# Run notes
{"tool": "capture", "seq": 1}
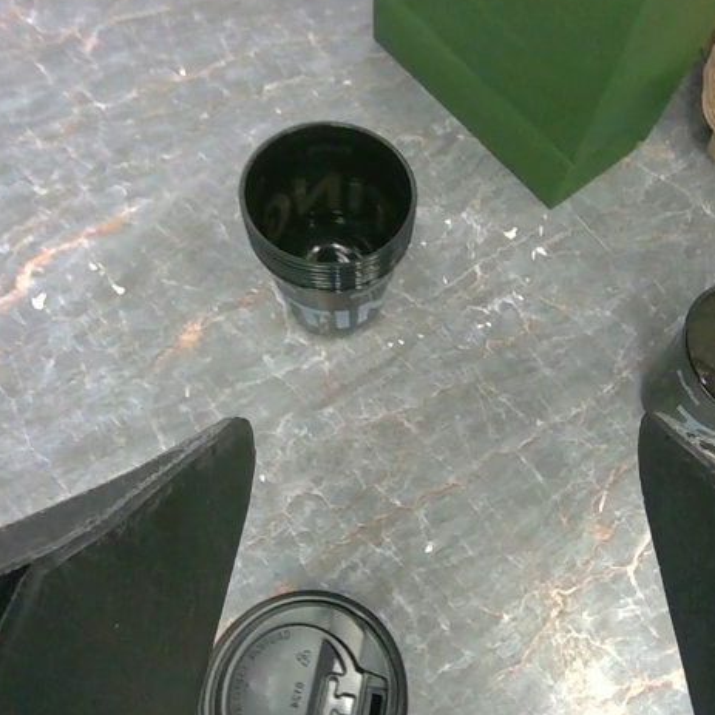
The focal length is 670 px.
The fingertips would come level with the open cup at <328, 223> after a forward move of 24.5 centimeters.
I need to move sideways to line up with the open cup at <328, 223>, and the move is 7.4 centimeters to the left.
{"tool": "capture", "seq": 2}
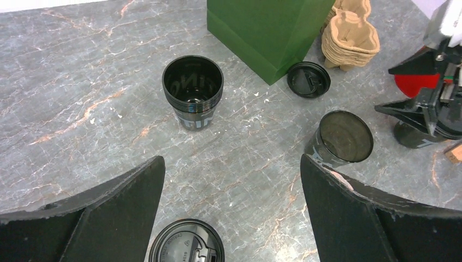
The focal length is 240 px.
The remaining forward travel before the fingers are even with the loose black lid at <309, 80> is 33.3 centimeters.
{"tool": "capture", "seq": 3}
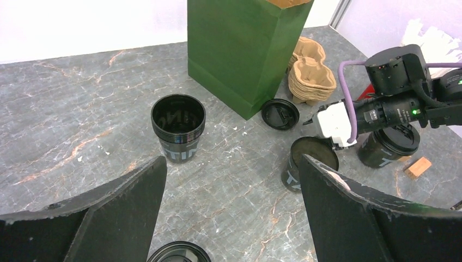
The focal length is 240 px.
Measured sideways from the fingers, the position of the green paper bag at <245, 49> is 2.4 centimeters to the right.
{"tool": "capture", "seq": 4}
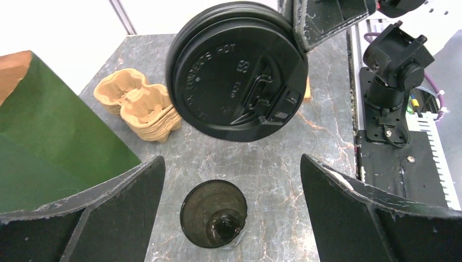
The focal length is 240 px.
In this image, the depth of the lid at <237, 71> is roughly 13.1 centimeters.
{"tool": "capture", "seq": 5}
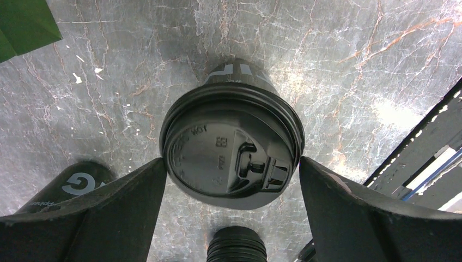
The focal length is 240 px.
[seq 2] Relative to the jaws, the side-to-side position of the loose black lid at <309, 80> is 16.8 centimeters to the right.
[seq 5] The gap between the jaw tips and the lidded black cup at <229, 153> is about 1.3 centimeters.
